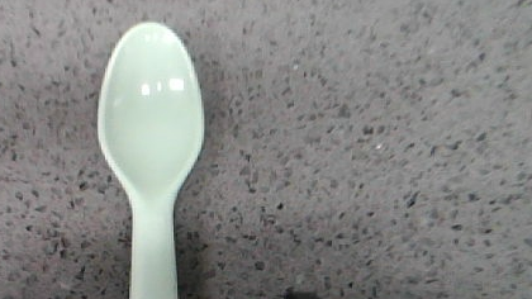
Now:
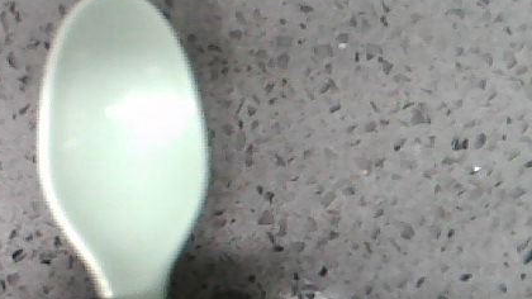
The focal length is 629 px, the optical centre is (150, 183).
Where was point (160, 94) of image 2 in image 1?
[183, 83]
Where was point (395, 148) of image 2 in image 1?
[328, 131]
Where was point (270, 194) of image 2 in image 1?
[248, 156]
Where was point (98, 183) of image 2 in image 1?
[142, 134]
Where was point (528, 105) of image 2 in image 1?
[410, 109]
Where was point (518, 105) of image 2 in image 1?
[404, 109]
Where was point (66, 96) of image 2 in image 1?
[125, 81]
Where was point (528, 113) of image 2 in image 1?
[410, 114]
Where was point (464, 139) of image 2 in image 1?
[370, 128]
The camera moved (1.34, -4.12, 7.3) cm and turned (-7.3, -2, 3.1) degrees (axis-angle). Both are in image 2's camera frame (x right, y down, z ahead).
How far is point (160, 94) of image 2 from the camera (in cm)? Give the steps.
Match in image 1: (183, 83)
Lens distortion: small
Corrected for the turn = (183, 83) rotated by (7.3, 2, -3.1) degrees = (199, -4)
Disparity in y = -4 − 94 = -98 px
Pixels from centre = -4 − 183 = -187 px
Depth = (focal length × move down − pixels from centre × move ahead) ÷ disparity = (629 × (-4.12) − (-187) × 7.3) ÷ (-98) = (-2591.48 − (-1365.1)) ÷ (-98) = -1226.38 ÷ (-98) = 12.5 cm
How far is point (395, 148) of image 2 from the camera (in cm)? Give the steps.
Match in image 1: (328, 131)
Lens distortion: small
Corrected for the turn = (328, 131) rotated by (7.3, 2, -3.1) degrees = (350, 37)
Disparity in y = 37 − 148 = -111 px
Pixels from centre = 37 − 183 = -146 px
Depth = (focal length × move down − pixels from centre × move ahead) ÷ disparity = (629 × (-4.12) − (-146) × 7.3) ÷ (-111) = (-2591.48 − (-1065.8)) ÷ (-111) = -1525.68 ÷ (-111) = 13.7 cm
